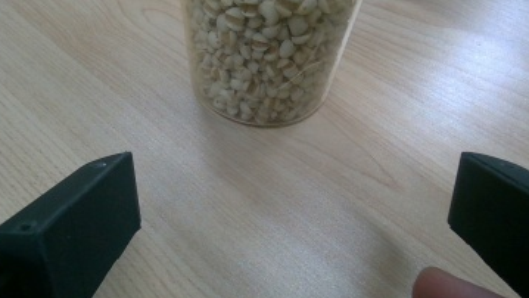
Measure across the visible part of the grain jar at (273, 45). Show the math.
Real size ≈ 6.2 cm
Endpoints: (187, 45), (344, 45)
Apparent size = 344 − 187 = 157 px
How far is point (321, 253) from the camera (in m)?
0.12
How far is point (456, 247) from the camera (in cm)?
12.3
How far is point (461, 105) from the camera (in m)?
0.17
